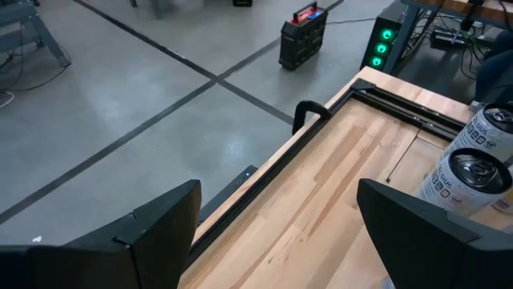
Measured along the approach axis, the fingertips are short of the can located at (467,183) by 12.0 cm.
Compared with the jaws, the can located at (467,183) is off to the right.
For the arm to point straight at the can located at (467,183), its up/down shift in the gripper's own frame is 6.0 cm down.
